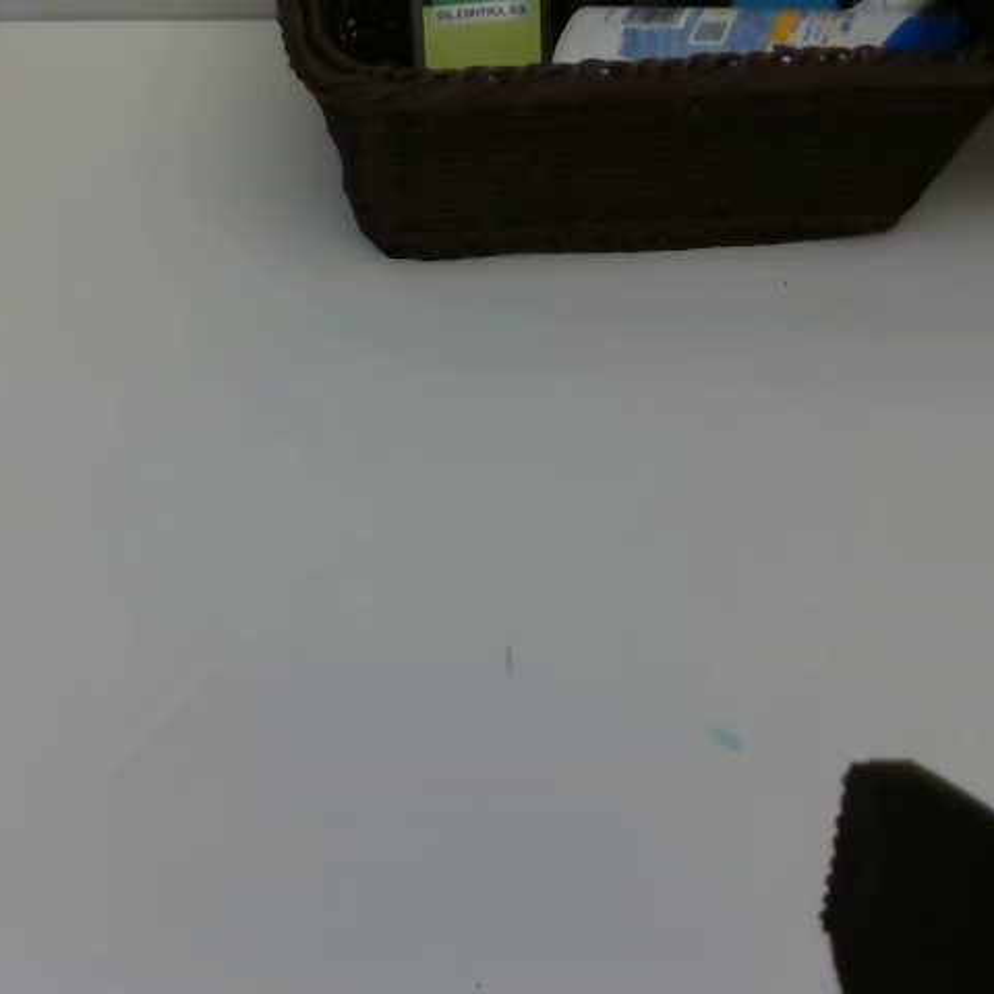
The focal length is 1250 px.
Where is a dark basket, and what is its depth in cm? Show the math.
Position in the image: (626, 168)
Edges: (325, 124), (943, 168)
Span in the image = sqrt((943 - 325)^2 + (168 - 124)^2) = 620 px
Actual span: about 26.7 cm
Depth = focal length * actual span / span in the image = 1250 * 26.7 / 620 = 53.8 cm
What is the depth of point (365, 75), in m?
0.496
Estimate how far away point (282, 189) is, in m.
0.607
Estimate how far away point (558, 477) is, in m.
0.504
